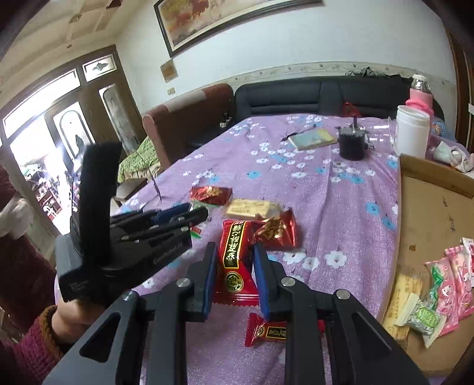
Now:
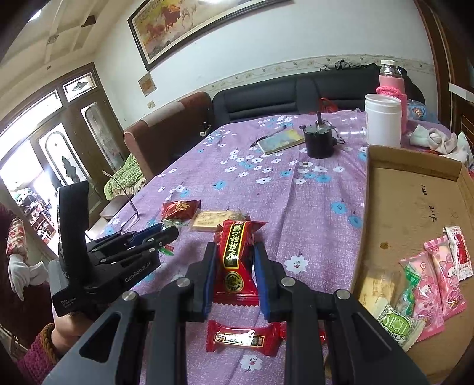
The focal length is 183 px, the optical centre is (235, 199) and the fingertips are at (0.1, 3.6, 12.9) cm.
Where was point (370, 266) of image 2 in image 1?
[402, 265]
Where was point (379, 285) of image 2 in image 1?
[410, 282]
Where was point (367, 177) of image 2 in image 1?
[400, 184]
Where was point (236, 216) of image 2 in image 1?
[275, 207]
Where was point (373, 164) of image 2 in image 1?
[402, 172]
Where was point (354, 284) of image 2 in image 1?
[392, 280]
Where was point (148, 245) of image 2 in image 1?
[179, 223]
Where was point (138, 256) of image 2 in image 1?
[169, 235]
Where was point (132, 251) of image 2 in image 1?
[157, 230]
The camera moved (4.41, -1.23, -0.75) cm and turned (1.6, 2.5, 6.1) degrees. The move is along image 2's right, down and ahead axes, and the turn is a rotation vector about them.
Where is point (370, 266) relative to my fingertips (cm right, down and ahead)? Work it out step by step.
Same point in image 1: (402, 265)
Lens distortion: too large to triangulate
Estimated depth ≈ 13.6 cm
Right of the camera ≈ 13.4 cm
Down from the camera ≈ 6.7 cm
From the fingertips = (right, down, depth) - fingertips = (13.4, 6.7, 13.6) - (0.1, 3.6, 12.9) = (13.3, 3.1, 0.7) cm
Would the fingertips close on that exact spot? no
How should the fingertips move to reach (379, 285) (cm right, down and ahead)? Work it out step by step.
Same point in image 1: (410, 282)
Lens distortion: too large to triangulate
Estimated depth ≈ 11.2 cm
Right of the camera ≈ 13.0 cm
Down from the camera ≈ 7.8 cm
From the fingertips = (right, down, depth) - fingertips = (13.0, 7.8, 11.2) - (0.1, 3.6, 12.9) = (12.9, 4.2, -1.7) cm
Would the fingertips close on that exact spot? no
